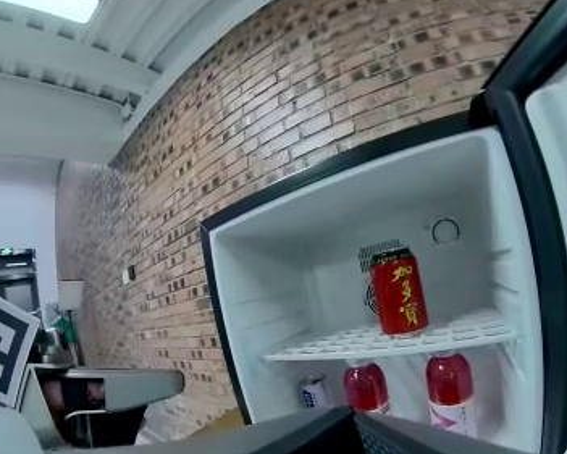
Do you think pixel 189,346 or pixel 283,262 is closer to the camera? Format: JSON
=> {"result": "pixel 283,262"}
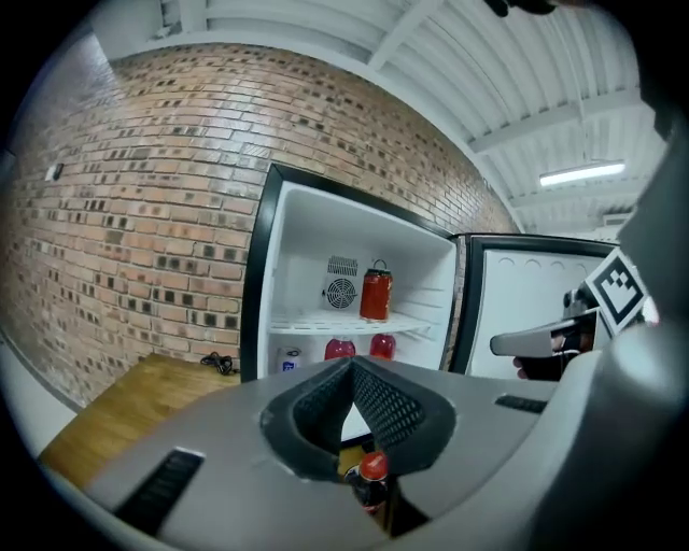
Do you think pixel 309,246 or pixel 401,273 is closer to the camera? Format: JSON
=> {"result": "pixel 309,246"}
